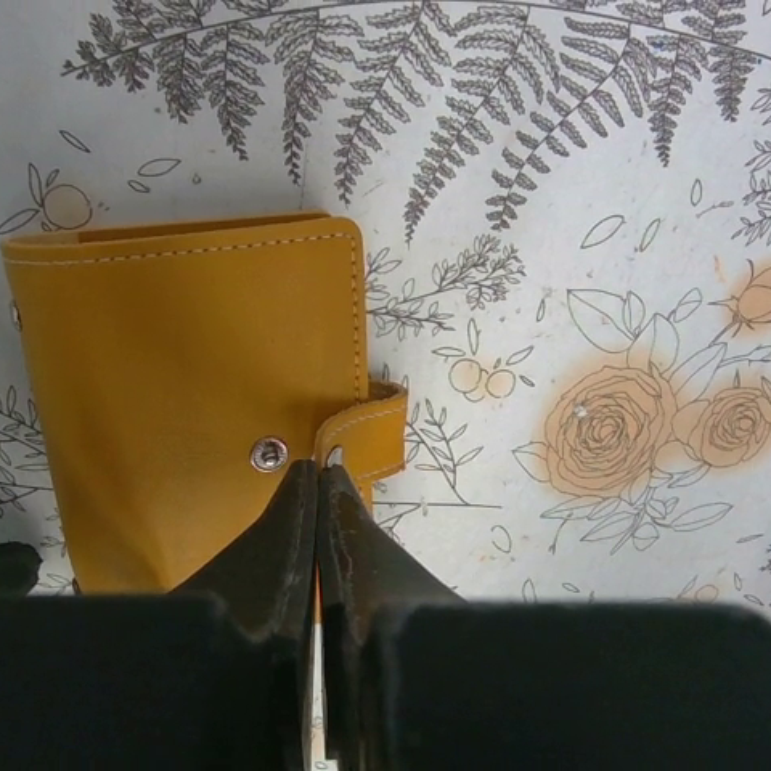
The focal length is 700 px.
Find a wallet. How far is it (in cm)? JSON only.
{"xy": [195, 336], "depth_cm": 14.9}
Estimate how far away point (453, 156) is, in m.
0.162
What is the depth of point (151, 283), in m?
0.143
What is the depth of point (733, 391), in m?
0.199
